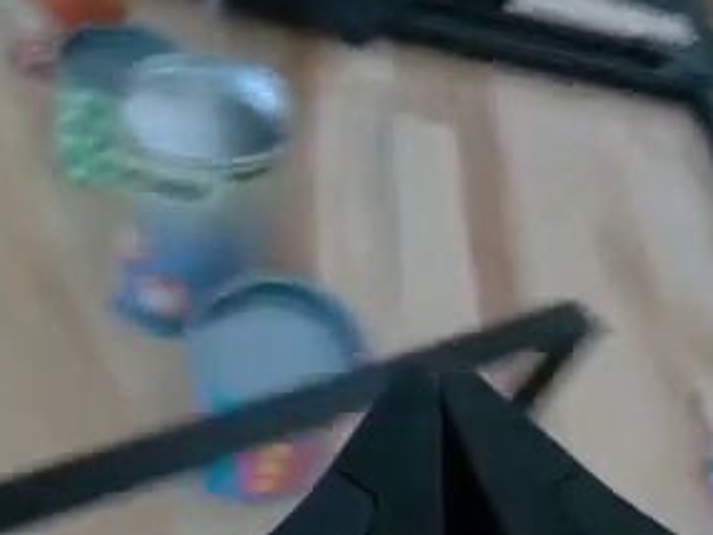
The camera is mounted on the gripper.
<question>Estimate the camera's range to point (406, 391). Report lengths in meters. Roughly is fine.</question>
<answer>About 0.10m.</answer>
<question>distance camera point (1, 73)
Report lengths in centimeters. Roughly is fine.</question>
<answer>It's 43cm away.</answer>
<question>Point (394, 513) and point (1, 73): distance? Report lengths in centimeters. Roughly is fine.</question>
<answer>roughly 43cm</answer>
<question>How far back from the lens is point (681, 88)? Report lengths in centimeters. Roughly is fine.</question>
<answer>I'd estimate 70cm.</answer>
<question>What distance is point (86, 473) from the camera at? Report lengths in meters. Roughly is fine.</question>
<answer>Depth: 0.15m.</answer>
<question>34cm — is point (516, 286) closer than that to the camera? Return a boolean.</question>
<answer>False</answer>
